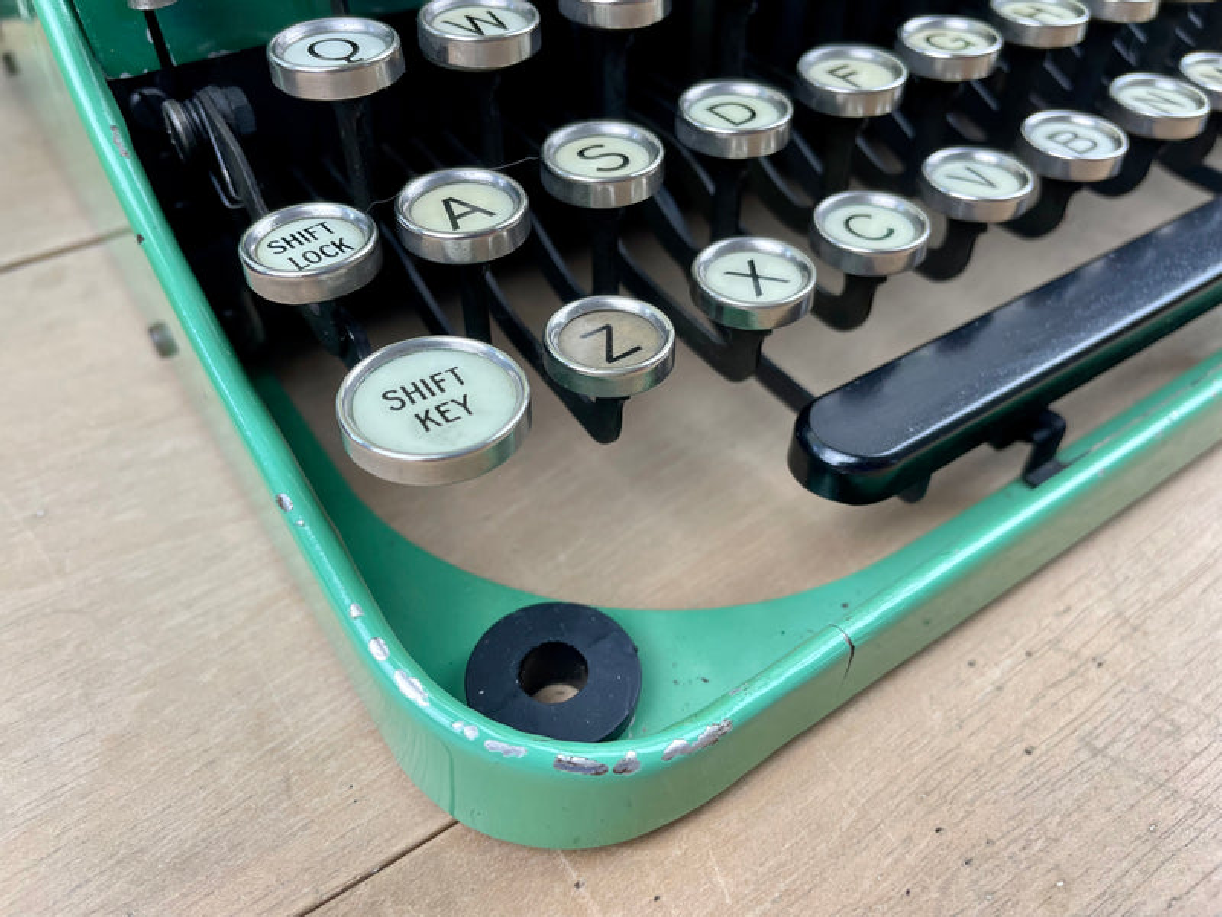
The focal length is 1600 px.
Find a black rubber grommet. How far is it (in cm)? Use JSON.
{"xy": [552, 662], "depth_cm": 18.3}
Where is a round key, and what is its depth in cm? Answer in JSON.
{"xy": [433, 410], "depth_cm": 16.8}
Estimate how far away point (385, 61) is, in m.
0.187
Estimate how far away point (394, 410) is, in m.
0.169
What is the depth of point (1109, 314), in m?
0.201
